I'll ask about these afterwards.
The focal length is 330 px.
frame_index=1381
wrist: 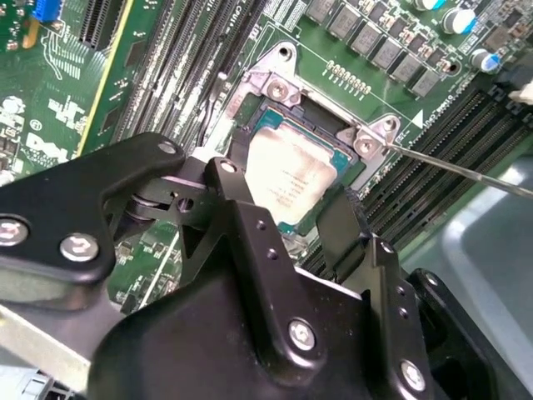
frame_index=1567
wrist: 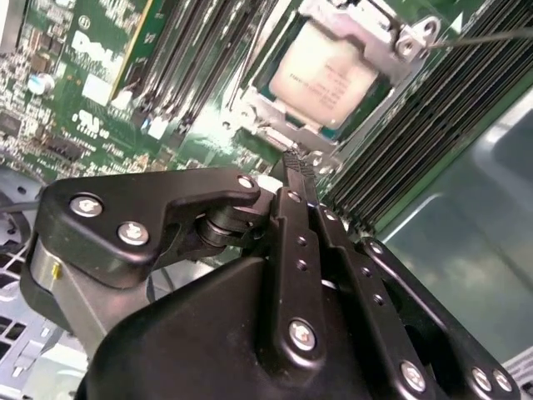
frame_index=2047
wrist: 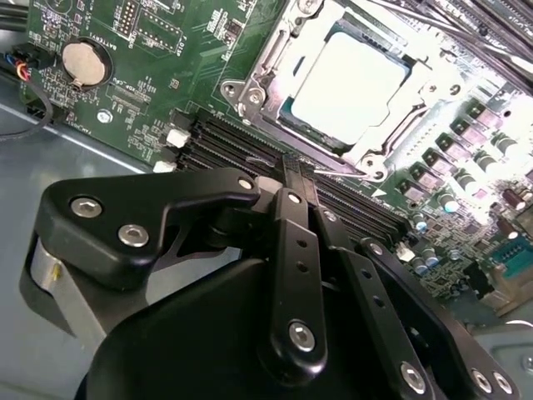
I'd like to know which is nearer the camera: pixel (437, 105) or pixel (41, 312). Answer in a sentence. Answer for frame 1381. The closer one is pixel (41, 312).
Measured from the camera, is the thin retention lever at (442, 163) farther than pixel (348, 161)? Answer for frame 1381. No.
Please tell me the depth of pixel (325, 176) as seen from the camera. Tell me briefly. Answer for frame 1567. Depth: 0.194 meters.
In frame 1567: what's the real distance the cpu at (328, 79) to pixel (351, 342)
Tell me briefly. About 0.123 meters.
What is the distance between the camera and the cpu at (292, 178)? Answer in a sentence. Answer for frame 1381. It's about 0.155 meters away.
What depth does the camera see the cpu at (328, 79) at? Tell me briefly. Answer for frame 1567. Depth: 0.159 meters.
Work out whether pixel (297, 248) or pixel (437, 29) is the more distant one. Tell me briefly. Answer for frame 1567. Pixel (437, 29), I'd say.
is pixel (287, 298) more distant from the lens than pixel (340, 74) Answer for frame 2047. No.
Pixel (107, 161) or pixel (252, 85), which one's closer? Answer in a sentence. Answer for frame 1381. Pixel (107, 161) is closer to the camera.
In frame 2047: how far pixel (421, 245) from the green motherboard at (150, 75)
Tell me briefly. Approximately 0.174 meters.
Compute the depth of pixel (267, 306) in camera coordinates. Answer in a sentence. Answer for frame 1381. The depth is 0.064 meters.
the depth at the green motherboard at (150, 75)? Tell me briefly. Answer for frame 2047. About 0.163 meters from the camera.
